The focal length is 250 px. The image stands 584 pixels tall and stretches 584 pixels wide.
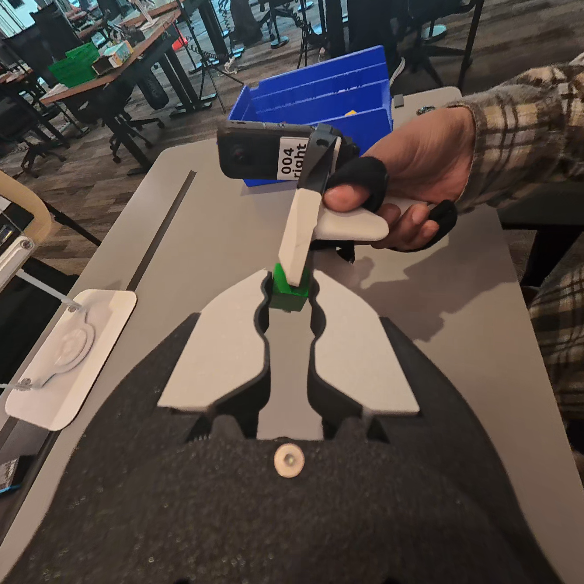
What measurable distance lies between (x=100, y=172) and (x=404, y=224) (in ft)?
11.458

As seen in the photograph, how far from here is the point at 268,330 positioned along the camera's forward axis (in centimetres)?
33.7

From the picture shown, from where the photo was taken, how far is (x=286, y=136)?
0.207 m

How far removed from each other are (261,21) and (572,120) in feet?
15.018

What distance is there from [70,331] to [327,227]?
1.693ft

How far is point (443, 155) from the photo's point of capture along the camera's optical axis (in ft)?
0.553

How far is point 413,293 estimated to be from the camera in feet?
1.011

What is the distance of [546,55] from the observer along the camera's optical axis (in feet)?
5.267

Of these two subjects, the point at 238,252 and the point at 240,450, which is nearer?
the point at 240,450

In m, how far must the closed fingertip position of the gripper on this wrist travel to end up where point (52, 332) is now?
0.542

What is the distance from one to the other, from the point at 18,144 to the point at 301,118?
18.810ft

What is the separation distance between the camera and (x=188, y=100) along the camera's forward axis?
2665mm

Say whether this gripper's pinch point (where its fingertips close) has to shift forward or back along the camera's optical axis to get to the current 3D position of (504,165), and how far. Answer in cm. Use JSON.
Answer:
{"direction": "forward", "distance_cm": 4.1}

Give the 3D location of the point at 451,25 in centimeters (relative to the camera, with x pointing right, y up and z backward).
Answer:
(139.1, 232.9, -214.0)

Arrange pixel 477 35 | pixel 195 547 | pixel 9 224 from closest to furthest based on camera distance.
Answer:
pixel 195 547
pixel 9 224
pixel 477 35

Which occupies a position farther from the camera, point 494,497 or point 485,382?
point 485,382

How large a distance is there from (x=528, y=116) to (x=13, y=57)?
16.178 ft

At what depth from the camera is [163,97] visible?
8.760ft

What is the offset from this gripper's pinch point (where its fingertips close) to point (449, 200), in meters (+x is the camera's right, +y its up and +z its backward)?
(0.117, 0.057, -0.037)

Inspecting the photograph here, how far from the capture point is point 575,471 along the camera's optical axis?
0.650 feet

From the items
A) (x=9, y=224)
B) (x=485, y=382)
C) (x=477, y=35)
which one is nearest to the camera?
(x=485, y=382)

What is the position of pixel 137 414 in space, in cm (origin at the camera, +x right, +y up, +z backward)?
(-3.8, -3.0, -6.0)

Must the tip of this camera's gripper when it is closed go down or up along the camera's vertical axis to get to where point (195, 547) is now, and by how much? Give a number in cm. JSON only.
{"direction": "down", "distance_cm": 5.0}

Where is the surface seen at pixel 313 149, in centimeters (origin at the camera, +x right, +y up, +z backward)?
(1.3, 8.7, -15.0)

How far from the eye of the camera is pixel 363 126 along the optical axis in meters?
0.370

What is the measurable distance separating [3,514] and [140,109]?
4.360m
